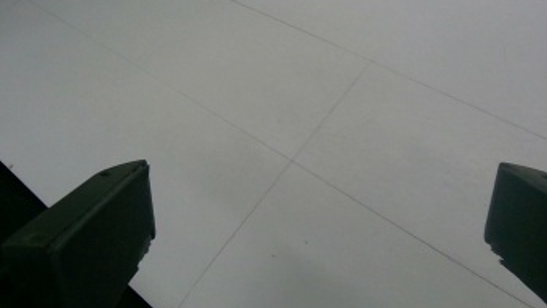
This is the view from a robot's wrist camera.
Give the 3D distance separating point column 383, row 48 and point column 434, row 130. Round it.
7 cm

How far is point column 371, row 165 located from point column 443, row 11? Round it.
14 cm

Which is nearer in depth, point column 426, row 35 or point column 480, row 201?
point column 480, row 201

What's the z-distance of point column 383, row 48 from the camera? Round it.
24 cm

